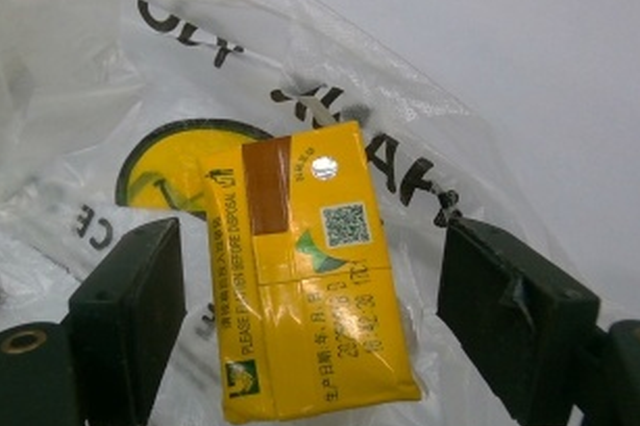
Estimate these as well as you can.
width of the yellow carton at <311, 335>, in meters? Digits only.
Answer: 0.038
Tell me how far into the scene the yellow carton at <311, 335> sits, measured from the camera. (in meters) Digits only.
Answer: 0.093
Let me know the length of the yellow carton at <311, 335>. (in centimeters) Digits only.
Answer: 6.1
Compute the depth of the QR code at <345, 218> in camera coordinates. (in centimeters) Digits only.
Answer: 10.0
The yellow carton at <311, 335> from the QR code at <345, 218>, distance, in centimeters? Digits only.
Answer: 2.6
